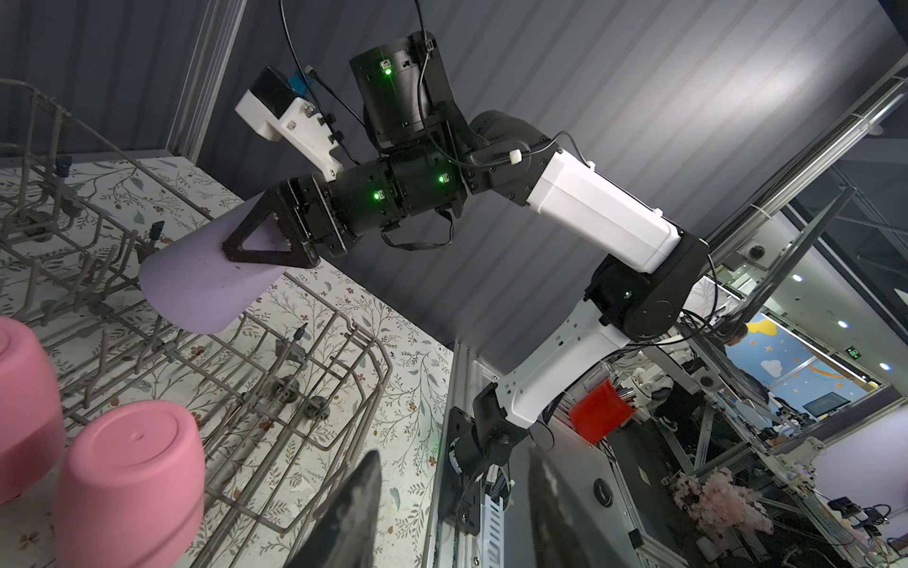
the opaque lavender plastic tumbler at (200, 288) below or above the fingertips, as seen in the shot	above
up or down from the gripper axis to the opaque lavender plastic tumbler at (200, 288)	down
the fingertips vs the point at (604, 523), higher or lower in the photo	higher
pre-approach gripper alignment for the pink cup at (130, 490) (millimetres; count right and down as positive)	-189, 97
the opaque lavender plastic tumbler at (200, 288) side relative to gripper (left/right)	left
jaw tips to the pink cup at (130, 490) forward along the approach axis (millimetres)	57
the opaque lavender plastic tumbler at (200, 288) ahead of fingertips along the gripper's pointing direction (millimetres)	193
